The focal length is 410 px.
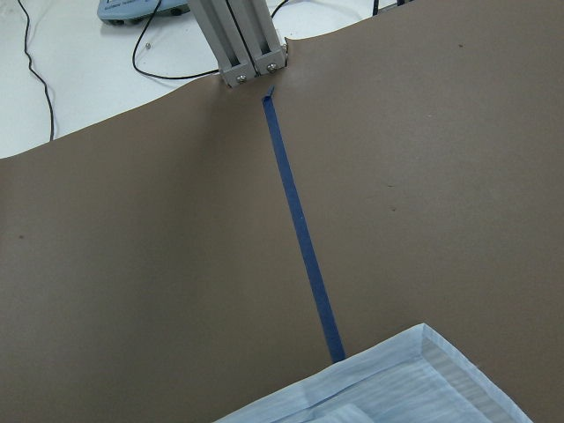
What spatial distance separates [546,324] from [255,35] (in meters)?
0.325

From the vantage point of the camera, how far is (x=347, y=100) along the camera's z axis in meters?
0.378

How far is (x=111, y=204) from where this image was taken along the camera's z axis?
40.1 cm

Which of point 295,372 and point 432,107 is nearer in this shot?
point 295,372

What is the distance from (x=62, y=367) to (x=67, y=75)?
0.544 metres

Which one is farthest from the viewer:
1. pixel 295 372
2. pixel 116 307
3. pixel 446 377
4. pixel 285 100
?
pixel 285 100

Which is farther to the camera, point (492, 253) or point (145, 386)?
point (145, 386)

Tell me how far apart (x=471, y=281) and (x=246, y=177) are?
0.203 meters

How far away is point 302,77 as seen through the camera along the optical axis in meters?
0.405

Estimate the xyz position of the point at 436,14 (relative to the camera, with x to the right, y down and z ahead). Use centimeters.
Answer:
(15.0, -19.1, 39.7)

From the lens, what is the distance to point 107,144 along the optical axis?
0.439 meters

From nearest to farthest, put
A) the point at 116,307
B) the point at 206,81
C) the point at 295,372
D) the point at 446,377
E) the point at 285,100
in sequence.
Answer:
the point at 446,377 → the point at 295,372 → the point at 116,307 → the point at 285,100 → the point at 206,81

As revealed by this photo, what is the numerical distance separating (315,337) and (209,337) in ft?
0.270

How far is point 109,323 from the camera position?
0.342 metres

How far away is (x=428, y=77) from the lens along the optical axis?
367 mm

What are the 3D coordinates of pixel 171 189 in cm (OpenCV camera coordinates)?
(-10.6, -1.9, 38.8)

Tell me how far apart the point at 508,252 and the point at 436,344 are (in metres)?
0.082

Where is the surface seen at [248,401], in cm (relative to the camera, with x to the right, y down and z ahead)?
(-2.4, 13.4, 28.5)

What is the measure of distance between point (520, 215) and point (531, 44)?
0.167 meters

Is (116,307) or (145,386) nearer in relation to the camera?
(145,386)

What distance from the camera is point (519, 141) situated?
1.041 feet

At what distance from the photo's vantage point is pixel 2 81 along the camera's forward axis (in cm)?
74.1

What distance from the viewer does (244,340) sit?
30.5 cm
